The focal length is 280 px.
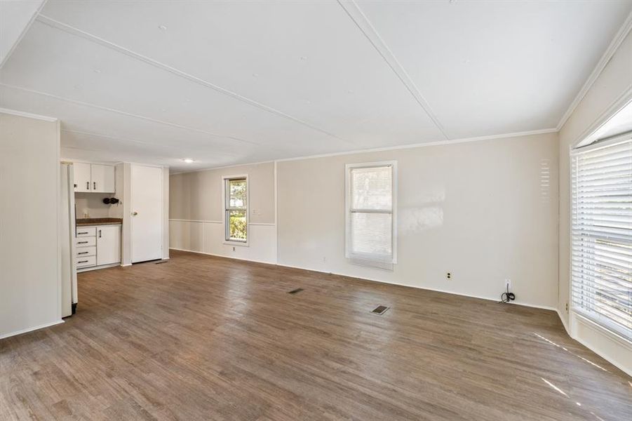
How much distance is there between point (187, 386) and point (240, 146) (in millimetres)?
3682

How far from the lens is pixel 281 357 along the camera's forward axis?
249cm

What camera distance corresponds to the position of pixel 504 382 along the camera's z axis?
2.13 meters

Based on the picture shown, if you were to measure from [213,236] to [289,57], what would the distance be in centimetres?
652

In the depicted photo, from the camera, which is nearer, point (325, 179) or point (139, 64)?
point (139, 64)

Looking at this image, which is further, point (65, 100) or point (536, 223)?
point (536, 223)

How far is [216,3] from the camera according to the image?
1.35 meters

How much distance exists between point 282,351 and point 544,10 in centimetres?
303

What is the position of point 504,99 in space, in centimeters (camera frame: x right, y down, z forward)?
(180, -106, 263)

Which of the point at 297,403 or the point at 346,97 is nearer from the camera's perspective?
the point at 297,403

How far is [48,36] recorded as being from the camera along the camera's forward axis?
161 centimetres

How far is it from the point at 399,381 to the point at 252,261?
508cm

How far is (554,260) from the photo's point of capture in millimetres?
3629

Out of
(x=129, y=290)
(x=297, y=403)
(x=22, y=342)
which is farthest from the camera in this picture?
(x=129, y=290)

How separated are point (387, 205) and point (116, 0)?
4279mm

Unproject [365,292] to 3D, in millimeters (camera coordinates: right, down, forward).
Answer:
(783, 1303, 4387)

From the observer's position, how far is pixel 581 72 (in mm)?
2082

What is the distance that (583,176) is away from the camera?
8.94ft

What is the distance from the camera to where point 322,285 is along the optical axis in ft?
15.6

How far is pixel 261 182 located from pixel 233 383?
4.92m

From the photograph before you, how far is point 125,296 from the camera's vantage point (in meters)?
4.15

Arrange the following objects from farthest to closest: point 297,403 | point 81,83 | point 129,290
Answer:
point 129,290, point 81,83, point 297,403

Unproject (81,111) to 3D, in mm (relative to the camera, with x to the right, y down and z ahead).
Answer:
(-2488, -1047, 2922)
